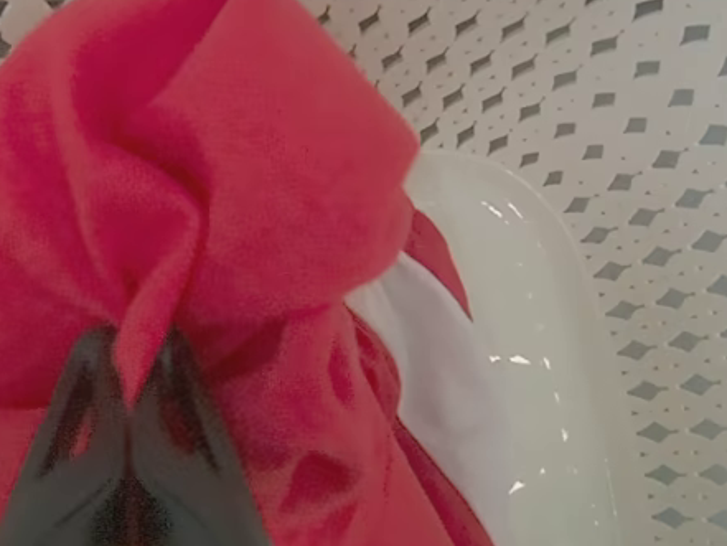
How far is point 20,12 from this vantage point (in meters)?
0.185

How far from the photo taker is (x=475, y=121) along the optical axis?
26.5cm

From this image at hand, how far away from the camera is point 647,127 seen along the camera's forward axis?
0.252 metres

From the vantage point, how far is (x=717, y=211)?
0.811 feet

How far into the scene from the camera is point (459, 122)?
26.6cm

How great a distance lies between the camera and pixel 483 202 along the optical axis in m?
0.274

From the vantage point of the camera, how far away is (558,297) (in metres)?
0.277

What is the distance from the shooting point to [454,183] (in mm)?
271
